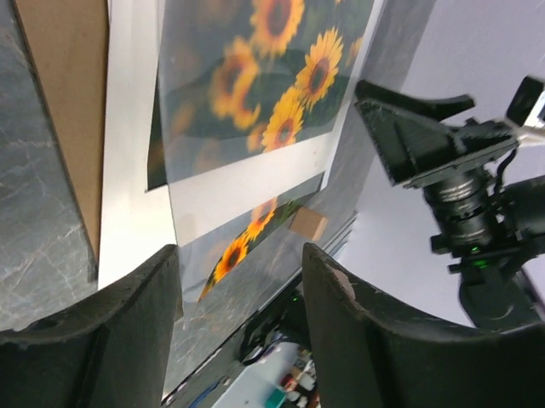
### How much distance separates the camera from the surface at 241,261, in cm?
33.4 cm

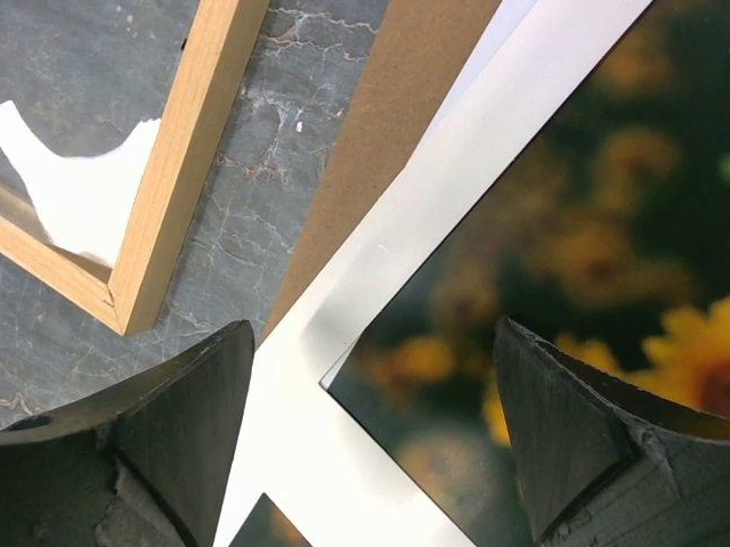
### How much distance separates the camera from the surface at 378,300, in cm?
16.6 cm

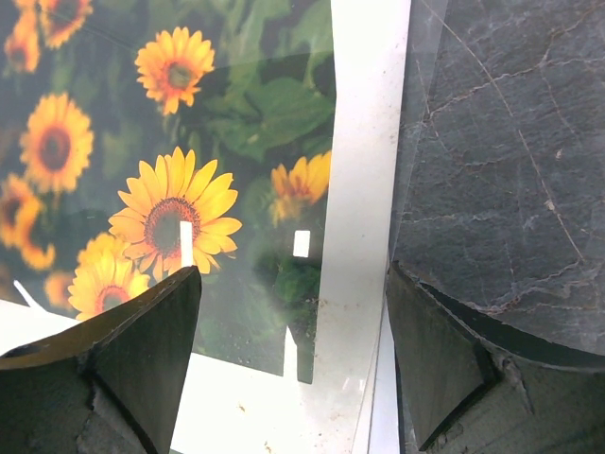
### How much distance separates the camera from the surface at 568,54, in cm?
13.1 cm

